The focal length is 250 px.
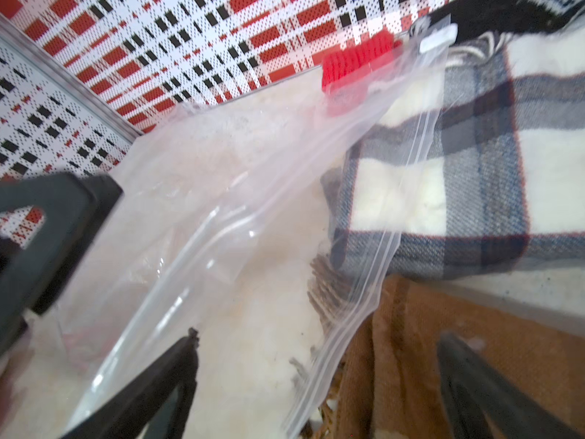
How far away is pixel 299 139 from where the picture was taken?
1.389ft

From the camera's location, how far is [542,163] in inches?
6.35

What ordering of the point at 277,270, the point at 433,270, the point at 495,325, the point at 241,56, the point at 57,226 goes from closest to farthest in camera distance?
the point at 57,226 < the point at 495,325 < the point at 433,270 < the point at 277,270 < the point at 241,56

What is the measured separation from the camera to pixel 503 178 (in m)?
0.17

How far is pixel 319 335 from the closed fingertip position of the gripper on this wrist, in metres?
0.16

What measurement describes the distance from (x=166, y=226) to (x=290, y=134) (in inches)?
10.81

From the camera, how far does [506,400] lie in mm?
58

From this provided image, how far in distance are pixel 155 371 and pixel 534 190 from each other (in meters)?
0.24

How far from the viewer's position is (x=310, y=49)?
529mm

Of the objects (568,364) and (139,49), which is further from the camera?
(139,49)

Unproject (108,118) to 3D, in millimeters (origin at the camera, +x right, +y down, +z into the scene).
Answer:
(-538, -278, 766)

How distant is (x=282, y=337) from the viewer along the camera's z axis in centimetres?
25.7

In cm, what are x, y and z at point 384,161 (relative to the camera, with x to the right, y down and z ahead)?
(9.0, -5.3, 23.2)

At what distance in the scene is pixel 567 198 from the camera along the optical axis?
150 millimetres

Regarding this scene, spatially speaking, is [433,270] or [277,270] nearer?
[433,270]

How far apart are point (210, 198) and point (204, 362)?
0.826ft

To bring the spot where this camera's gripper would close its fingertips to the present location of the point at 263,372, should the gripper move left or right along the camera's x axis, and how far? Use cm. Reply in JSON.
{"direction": "left", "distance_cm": 3.6}

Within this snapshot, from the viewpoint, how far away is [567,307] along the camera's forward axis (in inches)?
6.49

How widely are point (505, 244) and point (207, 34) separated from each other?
25.20 inches

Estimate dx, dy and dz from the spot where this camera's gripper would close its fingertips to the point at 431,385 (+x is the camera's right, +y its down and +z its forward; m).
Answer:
(0.081, 0.050, 0.056)

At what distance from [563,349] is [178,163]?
65.0cm

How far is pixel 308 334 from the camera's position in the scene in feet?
0.81

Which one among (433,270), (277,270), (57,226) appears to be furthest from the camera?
(277,270)

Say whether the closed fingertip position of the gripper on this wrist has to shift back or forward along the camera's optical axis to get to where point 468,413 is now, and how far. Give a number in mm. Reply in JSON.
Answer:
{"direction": "back", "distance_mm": 20}

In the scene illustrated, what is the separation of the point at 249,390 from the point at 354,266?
0.499ft

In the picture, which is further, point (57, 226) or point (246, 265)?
point (246, 265)

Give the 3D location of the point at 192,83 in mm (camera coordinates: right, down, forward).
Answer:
(-253, -325, 648)
